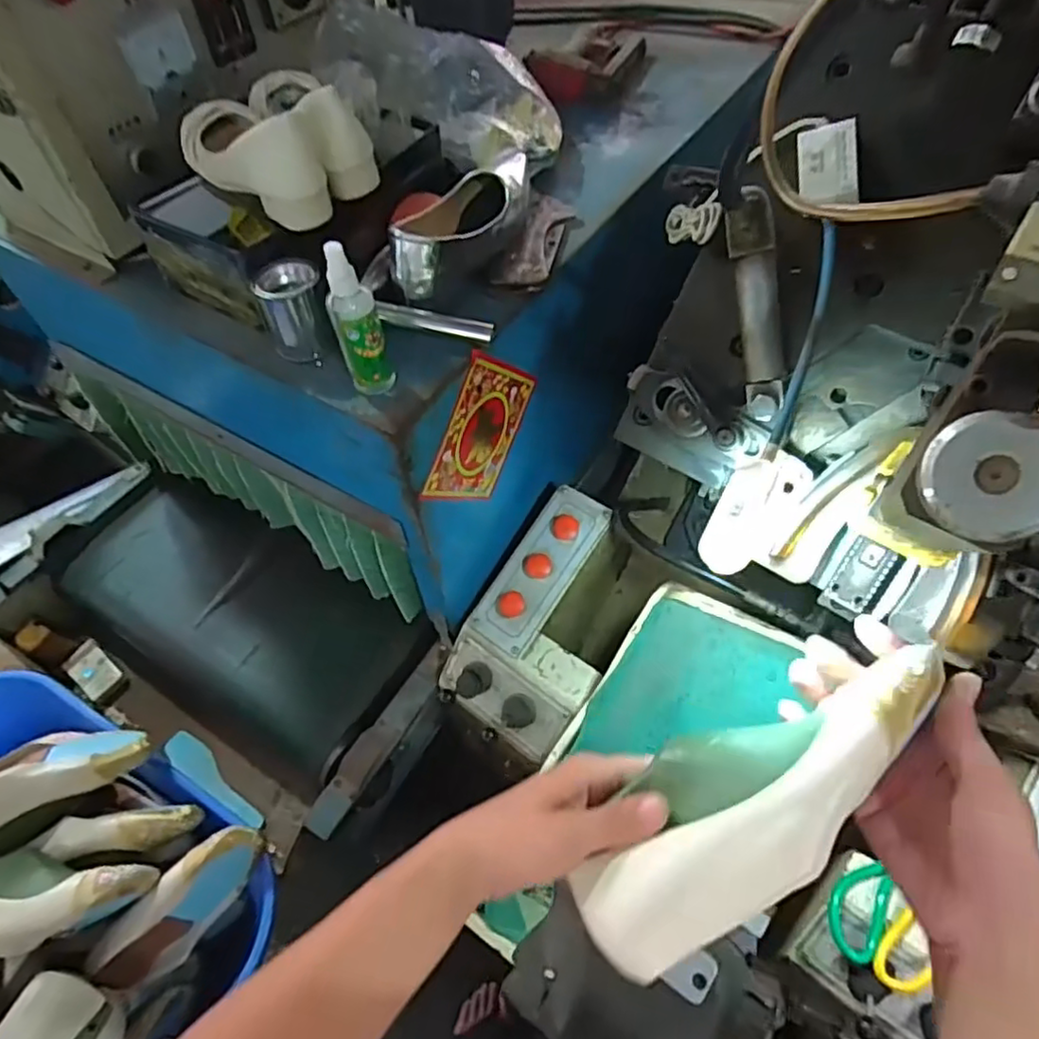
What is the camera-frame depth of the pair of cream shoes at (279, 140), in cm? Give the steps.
Edge pixels: (220, 99), (309, 231)
True size parallel to the image plane ≈ 15.3 cm
Size in pixels = √((309 - 220)² + (231 - 99)²) = 159 px
Focal length ≈ 660 px
Distance = focal length × true size / size in pixels = 660 × 15.3 / 159 = 63.5 cm
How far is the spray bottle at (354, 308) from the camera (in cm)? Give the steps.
Edge pixels: (328, 241), (379, 394)
True size parallel to the image plane ≈ 13.9 cm
Size in pixels = √((379 - 328)² + (394 - 241)²) = 161 px
Distance = focal length × true size / size in pixels = 660 × 13.9 / 161 = 57.0 cm
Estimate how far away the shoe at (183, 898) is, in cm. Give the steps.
Edge pixels: (98, 985), (257, 833)
True size parallel to the image plane ≈ 24.3 cm
Size in pixels = √((257 - 98)² + (985 - 833)²) = 220 px
Distance = focal length × true size / size in pixels = 660 × 24.3 / 220 = 72.9 cm
